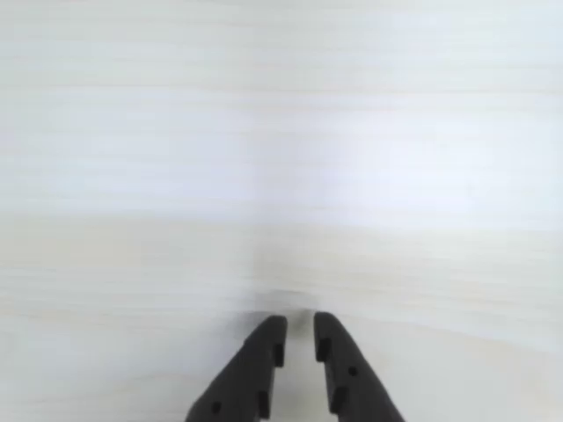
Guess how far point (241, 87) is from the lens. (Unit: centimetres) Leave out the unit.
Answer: 13.3
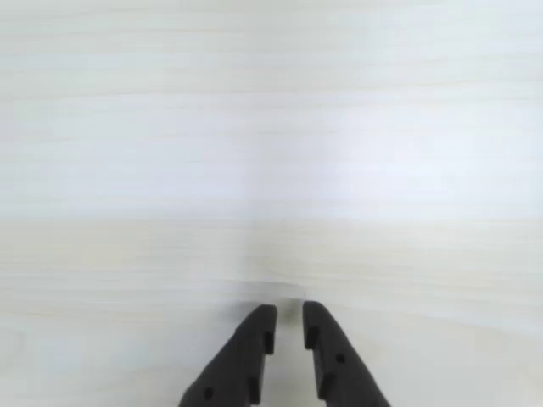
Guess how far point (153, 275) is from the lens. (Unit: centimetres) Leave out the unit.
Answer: 14.1
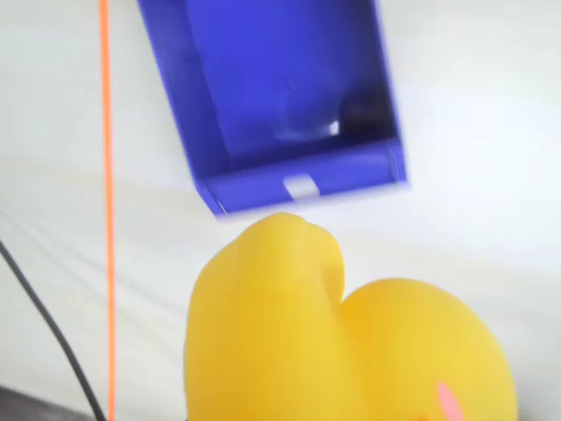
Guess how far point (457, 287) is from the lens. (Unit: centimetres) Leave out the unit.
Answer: 24.9
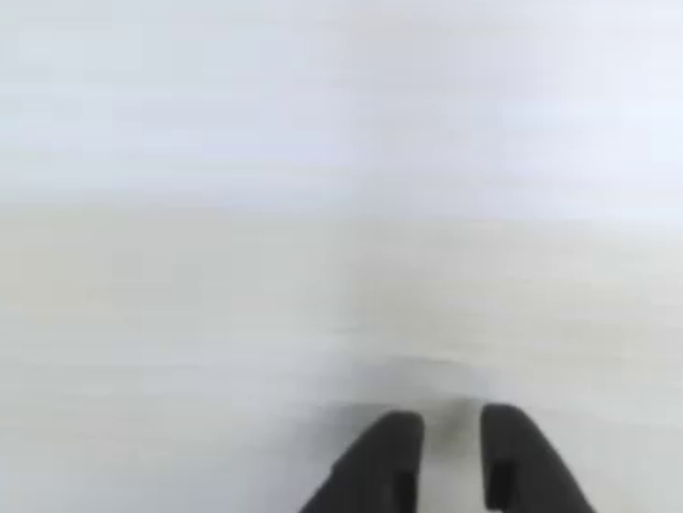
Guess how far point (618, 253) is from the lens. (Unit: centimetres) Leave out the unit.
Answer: 13.1
